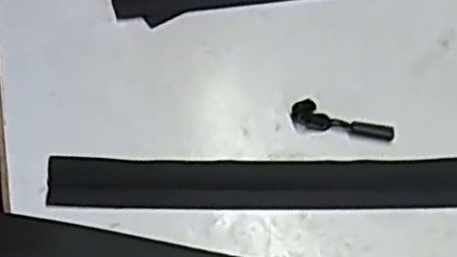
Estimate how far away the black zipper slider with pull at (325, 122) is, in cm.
40.4
